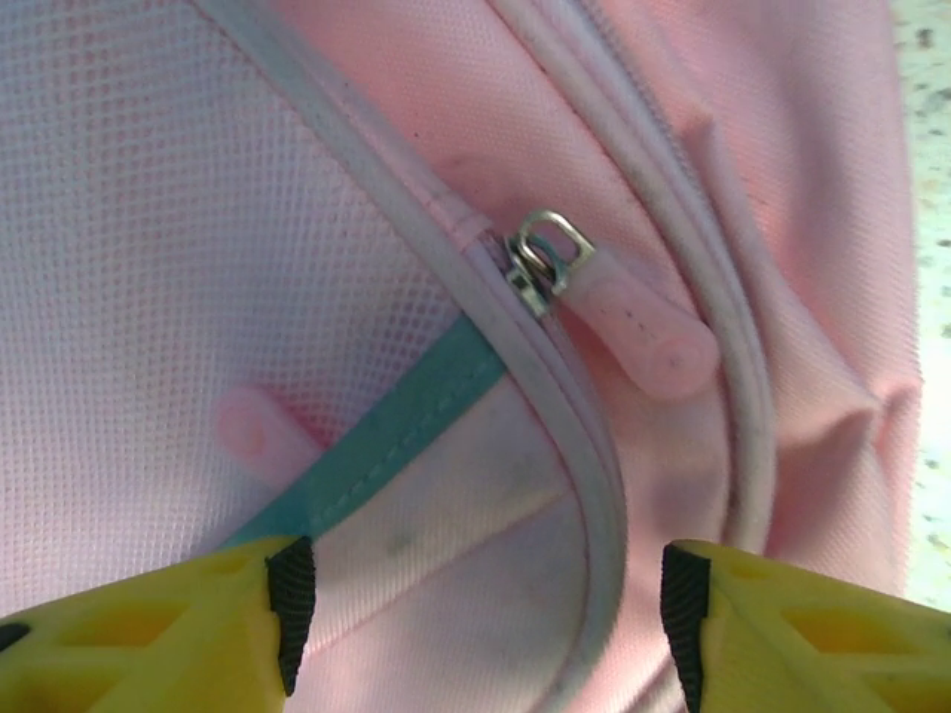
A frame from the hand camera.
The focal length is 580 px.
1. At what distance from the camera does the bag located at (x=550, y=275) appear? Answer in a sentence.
Looking through the camera, the bag is about 8.5 centimeters away.
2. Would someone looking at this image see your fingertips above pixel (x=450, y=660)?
Yes.
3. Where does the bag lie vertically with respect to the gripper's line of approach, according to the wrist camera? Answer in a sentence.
The vertical component of the bag's offset from the gripper axis, in the wrist image, is 4.5 centimeters up.
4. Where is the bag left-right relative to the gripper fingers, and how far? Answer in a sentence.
Compared with the fingertips, the bag sits off to the side by 0.9 centimeters to the right.
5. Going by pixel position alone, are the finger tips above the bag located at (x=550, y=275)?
No.
